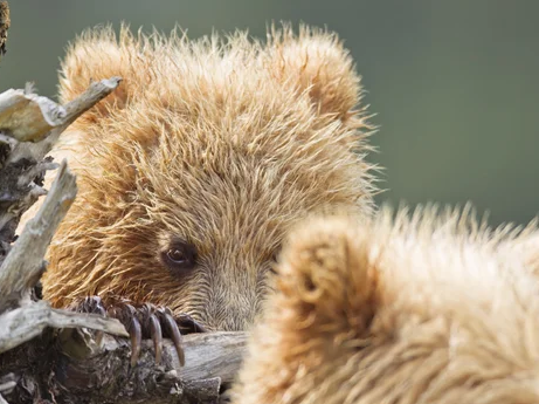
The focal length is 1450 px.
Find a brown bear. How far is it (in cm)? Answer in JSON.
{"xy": [204, 166], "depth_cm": 125.0}
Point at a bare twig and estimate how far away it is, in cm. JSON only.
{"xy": [28, 251], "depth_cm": 93.8}
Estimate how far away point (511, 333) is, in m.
0.798
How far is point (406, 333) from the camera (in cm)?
80.5
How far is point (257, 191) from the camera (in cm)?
126.0
